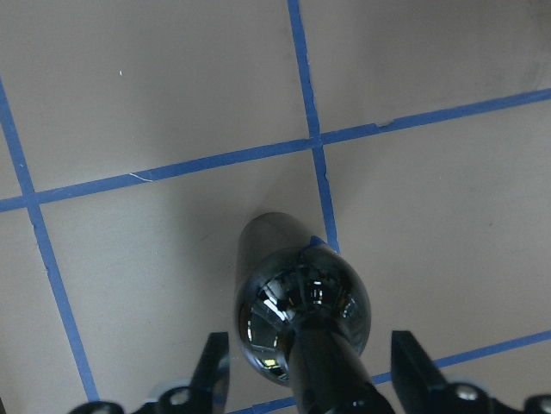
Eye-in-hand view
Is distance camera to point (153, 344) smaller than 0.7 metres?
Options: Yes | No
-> Yes
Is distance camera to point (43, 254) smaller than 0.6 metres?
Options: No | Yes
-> Yes
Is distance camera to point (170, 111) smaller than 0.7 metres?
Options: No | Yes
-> Yes
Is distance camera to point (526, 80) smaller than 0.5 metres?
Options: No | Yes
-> Yes
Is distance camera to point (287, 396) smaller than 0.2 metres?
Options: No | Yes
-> No
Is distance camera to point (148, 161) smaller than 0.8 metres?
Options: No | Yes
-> Yes
